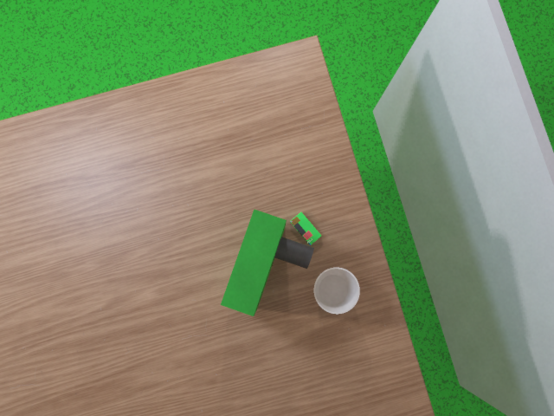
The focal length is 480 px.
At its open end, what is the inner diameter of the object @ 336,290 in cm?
8 cm
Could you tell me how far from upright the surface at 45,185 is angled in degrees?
90°
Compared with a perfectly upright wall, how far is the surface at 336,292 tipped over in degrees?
90°
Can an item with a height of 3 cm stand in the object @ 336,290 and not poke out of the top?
Yes
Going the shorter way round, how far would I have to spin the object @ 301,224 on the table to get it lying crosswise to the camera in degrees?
50°
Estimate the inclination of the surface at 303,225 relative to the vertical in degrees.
90°
